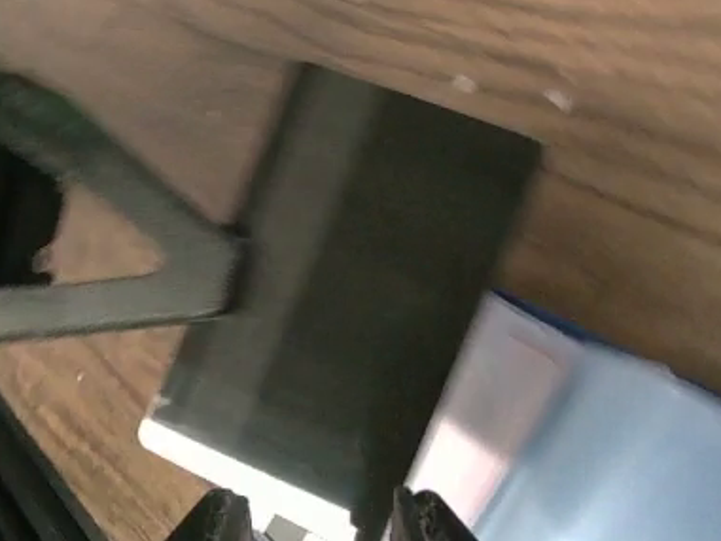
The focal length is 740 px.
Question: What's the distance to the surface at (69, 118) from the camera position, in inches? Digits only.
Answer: 5.7

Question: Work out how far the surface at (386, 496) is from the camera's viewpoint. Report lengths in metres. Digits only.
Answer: 0.140

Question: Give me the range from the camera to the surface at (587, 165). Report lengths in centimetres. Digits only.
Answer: 20.9

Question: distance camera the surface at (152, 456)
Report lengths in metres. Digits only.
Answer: 0.257

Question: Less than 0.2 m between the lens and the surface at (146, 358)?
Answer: No.

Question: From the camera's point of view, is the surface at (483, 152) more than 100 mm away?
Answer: Yes.

